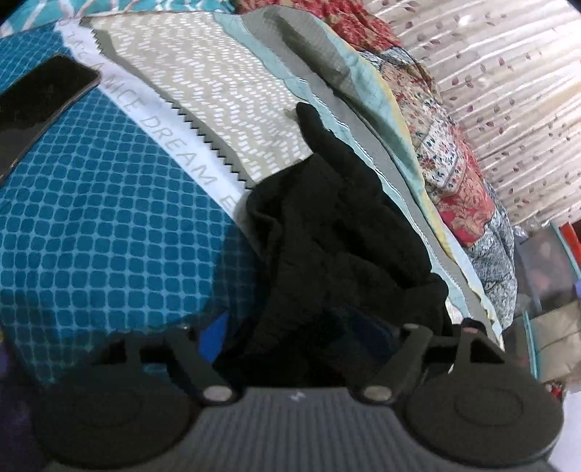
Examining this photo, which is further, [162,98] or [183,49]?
[183,49]

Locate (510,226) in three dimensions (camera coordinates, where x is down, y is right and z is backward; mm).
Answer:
(-107, 937, -914)

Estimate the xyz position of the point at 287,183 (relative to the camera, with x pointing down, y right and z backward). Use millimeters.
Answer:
(-59, -8, -233)

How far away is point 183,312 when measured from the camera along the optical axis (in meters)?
0.146

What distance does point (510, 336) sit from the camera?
35.08 inches

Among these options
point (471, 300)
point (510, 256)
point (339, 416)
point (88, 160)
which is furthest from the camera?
point (510, 256)

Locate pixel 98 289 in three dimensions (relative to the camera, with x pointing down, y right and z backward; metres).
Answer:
(0.021, -0.108, -0.119)

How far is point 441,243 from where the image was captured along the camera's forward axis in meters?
0.642

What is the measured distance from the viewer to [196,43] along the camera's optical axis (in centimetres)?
28.9

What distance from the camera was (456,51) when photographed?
2.621 ft

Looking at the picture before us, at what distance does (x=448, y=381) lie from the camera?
58mm

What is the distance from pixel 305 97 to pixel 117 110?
340mm

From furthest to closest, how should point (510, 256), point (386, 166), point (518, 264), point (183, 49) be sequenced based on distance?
point (518, 264), point (510, 256), point (386, 166), point (183, 49)

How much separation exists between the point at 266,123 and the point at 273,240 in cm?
19.8

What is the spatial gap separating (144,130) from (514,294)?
1242 mm

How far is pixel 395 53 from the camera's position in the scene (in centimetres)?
66.4

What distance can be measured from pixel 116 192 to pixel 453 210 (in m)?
0.793

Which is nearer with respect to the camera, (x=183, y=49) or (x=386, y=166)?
(x=183, y=49)

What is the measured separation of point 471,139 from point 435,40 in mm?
526

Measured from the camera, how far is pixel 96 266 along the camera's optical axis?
124 millimetres

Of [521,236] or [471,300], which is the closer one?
[471,300]

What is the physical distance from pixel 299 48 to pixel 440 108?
56.7cm

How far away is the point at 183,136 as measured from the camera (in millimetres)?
204
